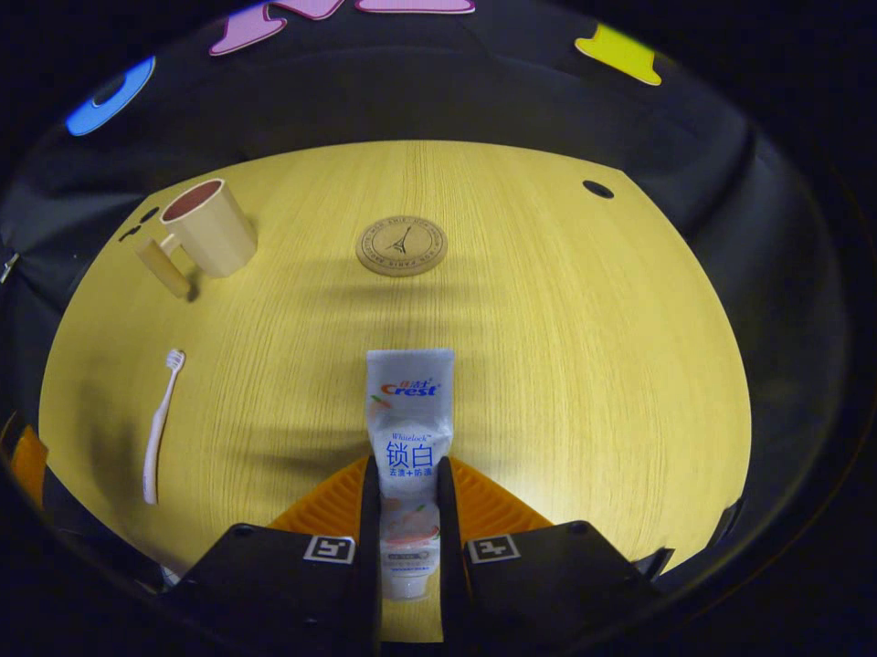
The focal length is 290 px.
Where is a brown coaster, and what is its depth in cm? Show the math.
Pixel: (402, 243)
Opposite edges: (356, 246), (446, 246)
Size in pixels = 446 - 356 = 90 px
Actual size ≈ 8.9 cm
Distance = focal length · actual size / size in pixels = 290 · 8.9 / 90 = 28.7 cm
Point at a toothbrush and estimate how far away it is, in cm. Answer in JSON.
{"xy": [174, 359], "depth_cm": 21.7}
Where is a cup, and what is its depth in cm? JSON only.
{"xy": [204, 220], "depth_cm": 20.4}
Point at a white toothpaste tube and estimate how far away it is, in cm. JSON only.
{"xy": [410, 375], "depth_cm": 12.8}
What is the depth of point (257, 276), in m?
0.27
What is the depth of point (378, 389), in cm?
12.7
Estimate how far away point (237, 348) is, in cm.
22.9
